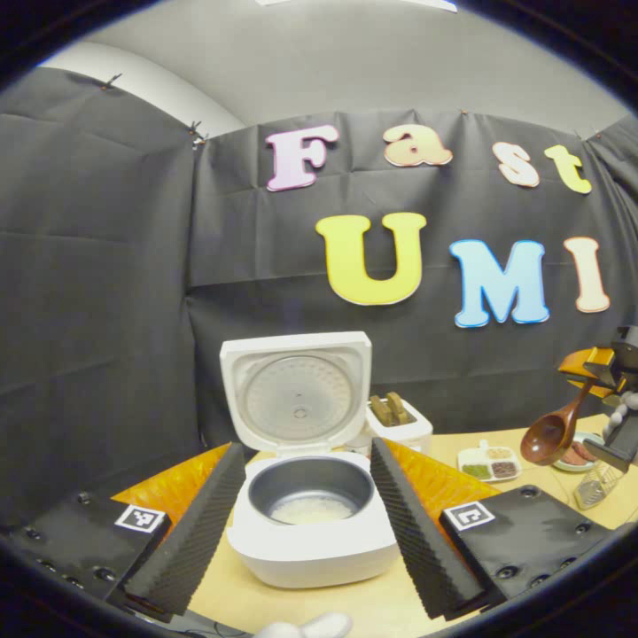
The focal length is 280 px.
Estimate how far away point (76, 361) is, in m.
0.608
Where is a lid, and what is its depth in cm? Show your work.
Pixel: (294, 375)
Edge pixels: (227, 400), (368, 387)
Size in the image = √((368 - 227)² + (400 - 387)²) = 142 px
Physical size ≈ 26.0 cm
Distance = focal length · physical size / size in the image = 280 · 26.0 / 142 = 51.3 cm
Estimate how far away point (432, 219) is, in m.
0.836
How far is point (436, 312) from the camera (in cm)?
85.9
